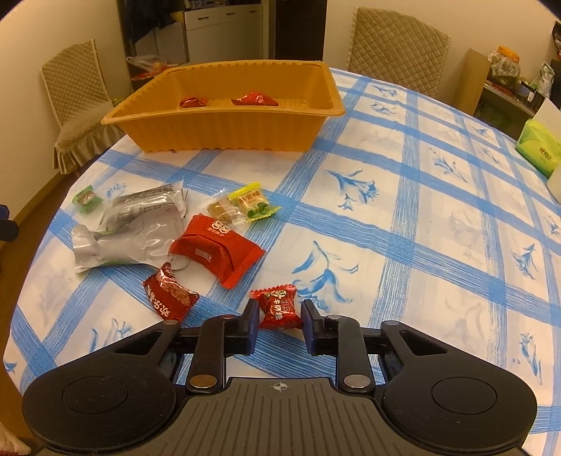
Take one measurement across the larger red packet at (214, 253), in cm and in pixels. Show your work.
Actual size ≈ 3.3 cm
Edges: (206, 267), (230, 229)
Size in pixels = √((230 - 206)² + (267 - 229)²) = 45 px
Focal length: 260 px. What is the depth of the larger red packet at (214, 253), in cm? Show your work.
Distance = focal length × actual size / size in pixels = 260 × 3.3 / 45 = 19.1 cm
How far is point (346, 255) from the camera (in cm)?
20.3
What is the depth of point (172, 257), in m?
0.193
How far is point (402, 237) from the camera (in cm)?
21.6
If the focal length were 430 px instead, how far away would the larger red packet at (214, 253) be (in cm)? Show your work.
Distance = focal length × actual size / size in pixels = 430 × 3.3 / 45 = 31.5 cm
